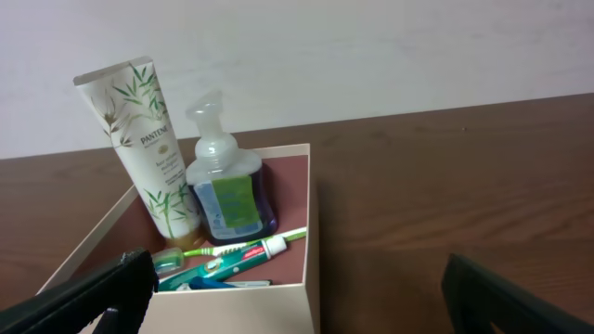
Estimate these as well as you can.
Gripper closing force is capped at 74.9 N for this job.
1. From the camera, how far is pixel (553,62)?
Approx. 53.1 cm
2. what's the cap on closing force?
The closing force is capped at 74.9 N.
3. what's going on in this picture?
A box of toiletries sits on a dark wooden surface near a pale wall, with dark gripper fingers at the bottom edges.
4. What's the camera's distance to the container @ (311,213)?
Approx. 25.7 cm
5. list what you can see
box, Pantene tube, pump bottle, toothpaste-like tube, toothbrush, gripper fingers
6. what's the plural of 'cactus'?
cacti or cactuses
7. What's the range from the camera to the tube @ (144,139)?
Approx. 28.0 cm
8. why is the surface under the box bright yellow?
It isn't yellow, it's dark brown.
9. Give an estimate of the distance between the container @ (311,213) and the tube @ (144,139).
Approx. 16.9 cm
